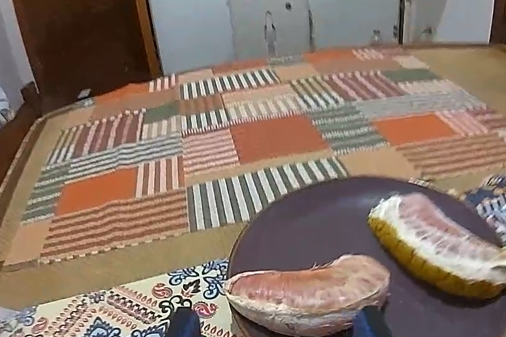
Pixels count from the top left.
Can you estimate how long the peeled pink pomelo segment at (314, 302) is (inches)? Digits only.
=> 3.6
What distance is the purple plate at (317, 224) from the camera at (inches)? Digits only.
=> 11.5
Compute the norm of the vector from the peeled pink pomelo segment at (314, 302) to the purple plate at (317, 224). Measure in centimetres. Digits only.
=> 9.2
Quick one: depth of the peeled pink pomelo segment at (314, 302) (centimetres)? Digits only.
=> 21.2
